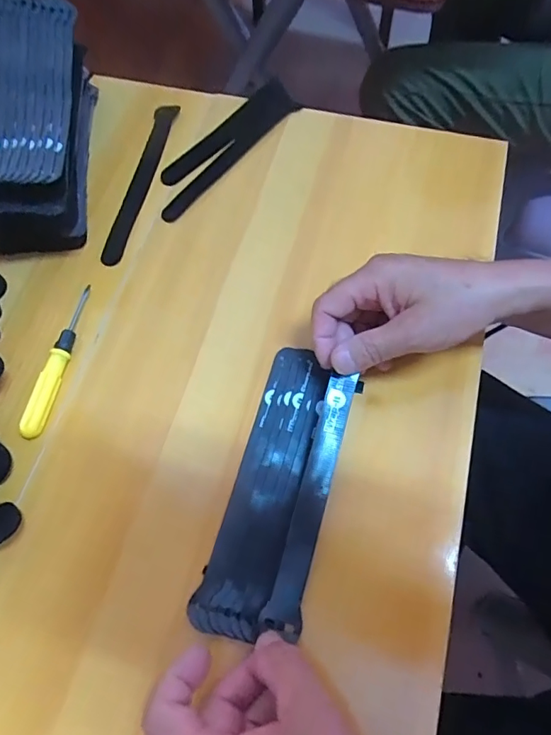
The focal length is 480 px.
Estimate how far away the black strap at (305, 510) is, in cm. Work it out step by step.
Edges: (338, 375), (278, 633)
Physical size across the view ≈ 18.1 cm
Apparent size = sqrt((338 - 278)^2 + (633 - 375)^2) = 265 px
Depth = focal length * physical size / apparent size = 480 * 18.1 / 265 = 32.8 cm
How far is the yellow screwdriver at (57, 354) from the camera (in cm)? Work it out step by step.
Edges: (87, 285), (26, 440)
Physical size across the view ≈ 13.0 cm
Apparent size = sqrt((87 - 26)^2 + (440 - 285)^2) = 167 px
Depth = focal length * physical size / apparent size = 480 * 13.0 / 167 = 37.4 cm
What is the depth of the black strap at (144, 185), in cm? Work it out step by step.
Edges: (169, 105), (107, 266)
Physical size across the view ≈ 16.3 cm
Apparent size = sqrt((169 - 107)^2 + (266 - 105)^2) = 173 px
Depth = focal length * physical size / apparent size = 480 * 16.3 / 173 = 45.2 cm
